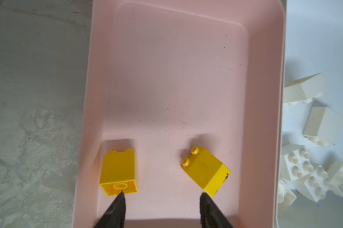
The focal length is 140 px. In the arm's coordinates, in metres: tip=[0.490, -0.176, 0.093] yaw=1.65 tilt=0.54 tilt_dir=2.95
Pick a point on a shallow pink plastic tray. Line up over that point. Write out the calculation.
Shallow pink plastic tray: at (187, 59)
Spot straight below the gripper: (151, 168)
Error right in the image ≈ 0.043 m
Error up in the image ≈ 0.119 m
Image right, in the arm's axes = (cos(yaw), sin(yaw)) = (cos(1.65), sin(1.65)) = (-0.079, 0.997)
Image up, in the arm's axes = (-sin(yaw), cos(yaw)) = (-0.997, -0.079)
Move = error right · image right + error up · image up = 0.043 · (-0.079, 0.997) + 0.119 · (-0.997, -0.079) = (-0.122, 0.033) m
Target = tip + move = (0.490, -0.176) + (-0.122, 0.033) = (0.368, -0.143) m
Length of the move = √((-0.122)² + 0.033²) = 0.126 m
Lined up already (within 0.02 m)? 0.126 ≥ 0.02, so no
